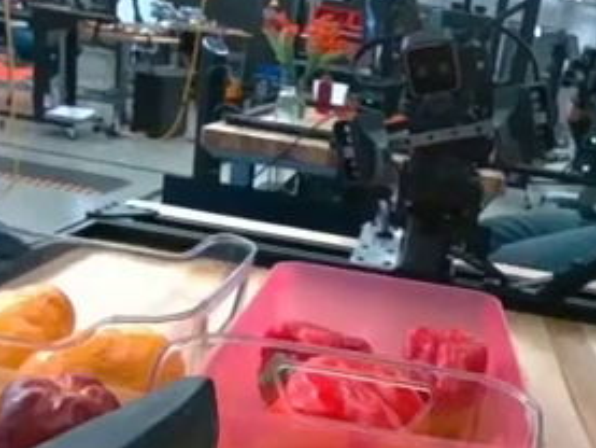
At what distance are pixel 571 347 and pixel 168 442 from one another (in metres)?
0.624

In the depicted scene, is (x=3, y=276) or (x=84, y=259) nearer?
(x=3, y=276)

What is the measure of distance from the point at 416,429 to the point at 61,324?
0.794 ft

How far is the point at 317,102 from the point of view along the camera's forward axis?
2.531m

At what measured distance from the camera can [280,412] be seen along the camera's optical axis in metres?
0.358

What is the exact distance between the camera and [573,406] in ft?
1.711

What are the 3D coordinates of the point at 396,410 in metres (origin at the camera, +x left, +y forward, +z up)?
(-0.053, 0.363, -0.100)

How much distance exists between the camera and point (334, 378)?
0.369 metres

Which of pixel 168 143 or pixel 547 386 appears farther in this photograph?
pixel 168 143

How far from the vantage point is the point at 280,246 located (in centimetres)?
83.0

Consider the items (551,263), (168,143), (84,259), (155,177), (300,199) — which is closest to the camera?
(84,259)

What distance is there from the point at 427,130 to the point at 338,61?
2.082 metres

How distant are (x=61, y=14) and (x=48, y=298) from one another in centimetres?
551.6

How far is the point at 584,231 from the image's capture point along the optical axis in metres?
2.016

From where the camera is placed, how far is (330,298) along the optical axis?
58.7 centimetres

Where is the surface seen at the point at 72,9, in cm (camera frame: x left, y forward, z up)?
(158.2, 553.0, 152.2)

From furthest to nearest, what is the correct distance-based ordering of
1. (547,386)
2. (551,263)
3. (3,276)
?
(551,263) > (3,276) > (547,386)

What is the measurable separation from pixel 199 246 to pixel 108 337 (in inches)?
14.76

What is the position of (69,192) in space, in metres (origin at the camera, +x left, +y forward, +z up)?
(1.230, 4.153, 0.157)

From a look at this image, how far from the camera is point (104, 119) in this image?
19.434ft

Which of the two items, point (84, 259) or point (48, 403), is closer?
point (48, 403)

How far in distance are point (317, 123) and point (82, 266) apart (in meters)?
1.470

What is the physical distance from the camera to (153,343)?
0.425m
